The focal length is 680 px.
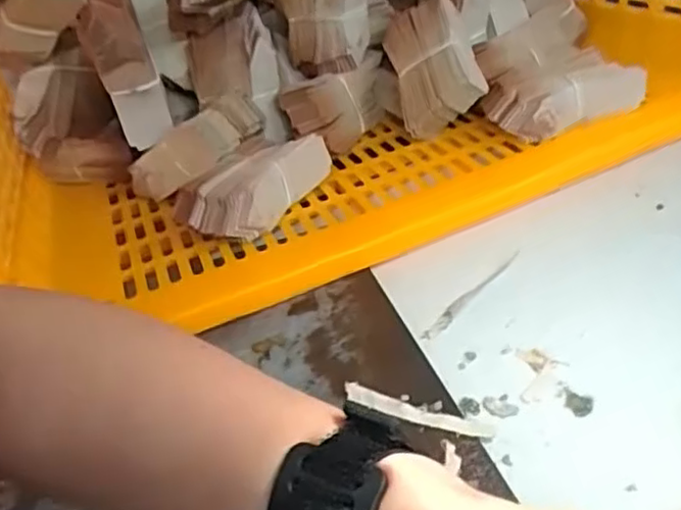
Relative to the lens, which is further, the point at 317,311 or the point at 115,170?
the point at 115,170

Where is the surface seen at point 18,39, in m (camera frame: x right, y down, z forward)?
(-0.248, -0.168, 0.535)

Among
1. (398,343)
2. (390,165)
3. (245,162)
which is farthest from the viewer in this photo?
(390,165)

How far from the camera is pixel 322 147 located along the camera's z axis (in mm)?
554

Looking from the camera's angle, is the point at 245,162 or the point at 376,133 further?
the point at 376,133

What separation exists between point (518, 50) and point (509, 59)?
1.0 cm

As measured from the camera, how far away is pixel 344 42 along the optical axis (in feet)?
1.89

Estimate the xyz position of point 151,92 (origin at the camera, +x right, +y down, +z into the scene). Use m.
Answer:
(-0.150, -0.130, 0.547)

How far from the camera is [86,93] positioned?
60.7cm

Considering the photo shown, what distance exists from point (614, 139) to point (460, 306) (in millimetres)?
207

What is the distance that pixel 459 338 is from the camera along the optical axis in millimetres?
455

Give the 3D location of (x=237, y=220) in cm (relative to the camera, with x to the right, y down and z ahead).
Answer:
(-7.2, -2.4, 48.5)

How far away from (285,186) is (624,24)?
15.35 inches

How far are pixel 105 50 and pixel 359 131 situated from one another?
0.23m

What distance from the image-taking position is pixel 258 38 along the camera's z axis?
57.9cm

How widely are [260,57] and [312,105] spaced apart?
6.5 centimetres

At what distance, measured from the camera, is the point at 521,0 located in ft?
2.10

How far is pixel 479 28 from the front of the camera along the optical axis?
62.1 cm

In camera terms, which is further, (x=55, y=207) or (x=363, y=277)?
(x=55, y=207)

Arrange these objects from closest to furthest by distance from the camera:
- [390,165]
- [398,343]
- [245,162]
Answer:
[398,343] → [245,162] → [390,165]

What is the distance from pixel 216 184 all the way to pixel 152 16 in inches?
7.41

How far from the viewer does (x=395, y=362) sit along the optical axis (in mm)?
449

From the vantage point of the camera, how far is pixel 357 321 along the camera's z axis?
0.47 metres
